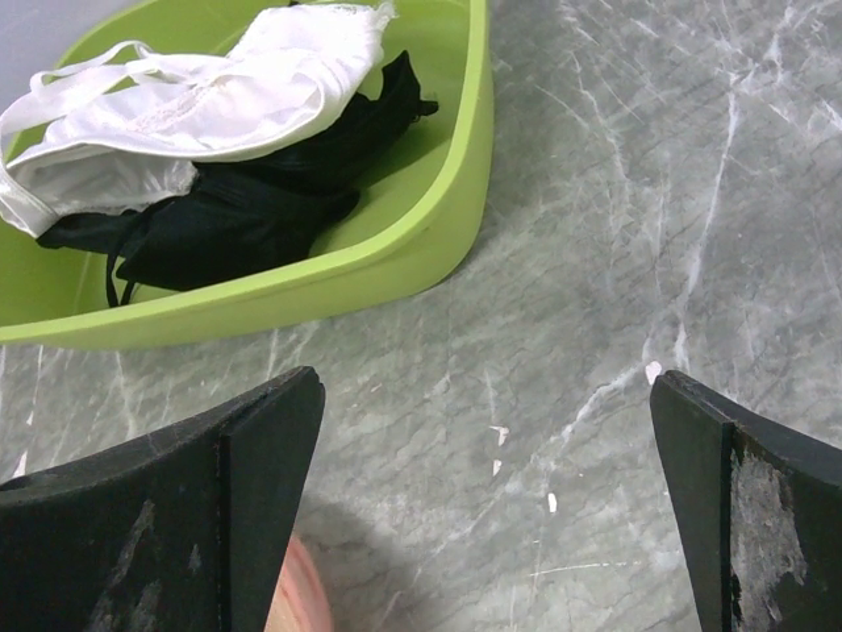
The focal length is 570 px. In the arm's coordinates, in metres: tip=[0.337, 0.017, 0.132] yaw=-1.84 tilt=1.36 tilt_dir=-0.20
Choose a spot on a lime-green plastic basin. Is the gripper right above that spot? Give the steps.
Lime-green plastic basin: at (26, 295)
Going straight down, the gripper lands at: (588, 477)
Gap right in the picture ≈ -0.360 m
Gap up in the picture ≈ 0.132 m
Picture right, in the arm's axes = (cos(yaw), sin(yaw)) = (cos(-1.84), sin(-1.84)) = (-0.266, -0.964)
Picture up, in the arm's axes = (-sin(yaw), cos(yaw)) = (0.964, -0.266)
Move = gap right × picture right + gap up × picture up = -0.360 × (-0.266, -0.964) + 0.132 × (0.964, -0.266) = (0.223, 0.312) m
Goal = tip + move = (0.337, 0.017) + (0.223, 0.312) = (0.560, 0.329) m
Distance to move = √(0.223² + 0.312²) = 0.384 m
Lined up (within 0.02 m)? 0.384 ≥ 0.02, so no
